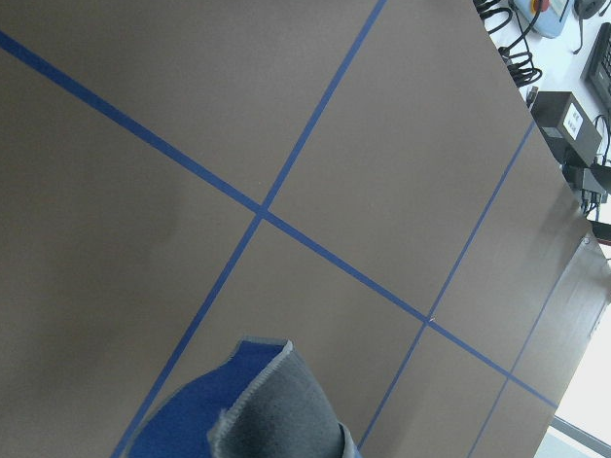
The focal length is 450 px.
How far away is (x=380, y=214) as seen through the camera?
61.6 centimetres

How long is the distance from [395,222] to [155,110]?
36.5 cm

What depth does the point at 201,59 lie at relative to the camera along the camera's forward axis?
41.5 cm

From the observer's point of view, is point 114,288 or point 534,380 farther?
point 534,380

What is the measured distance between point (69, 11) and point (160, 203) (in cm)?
17.0

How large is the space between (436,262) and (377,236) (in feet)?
0.51

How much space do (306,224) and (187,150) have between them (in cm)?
17.4

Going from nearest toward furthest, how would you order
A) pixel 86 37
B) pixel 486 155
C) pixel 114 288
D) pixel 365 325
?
pixel 86 37
pixel 114 288
pixel 365 325
pixel 486 155

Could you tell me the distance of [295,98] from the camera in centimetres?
48.7

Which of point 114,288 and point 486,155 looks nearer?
point 114,288

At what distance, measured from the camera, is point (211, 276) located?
18.84 inches

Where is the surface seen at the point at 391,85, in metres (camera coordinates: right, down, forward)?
(0.108, -0.180, 0.567)

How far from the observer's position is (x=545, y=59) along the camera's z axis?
0.95 meters

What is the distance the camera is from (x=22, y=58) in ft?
1.09

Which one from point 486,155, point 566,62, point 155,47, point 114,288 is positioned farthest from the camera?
point 566,62

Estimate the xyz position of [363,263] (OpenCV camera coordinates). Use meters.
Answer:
(0.079, 0.047, 0.619)

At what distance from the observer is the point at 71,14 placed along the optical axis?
1.133ft

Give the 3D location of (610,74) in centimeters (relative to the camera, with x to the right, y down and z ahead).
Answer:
(76.4, -38.8, 112.7)

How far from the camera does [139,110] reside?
393 mm

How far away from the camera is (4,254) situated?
358mm

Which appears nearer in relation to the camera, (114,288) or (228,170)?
(114,288)

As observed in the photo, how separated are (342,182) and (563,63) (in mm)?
754

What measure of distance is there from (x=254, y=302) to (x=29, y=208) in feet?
0.82
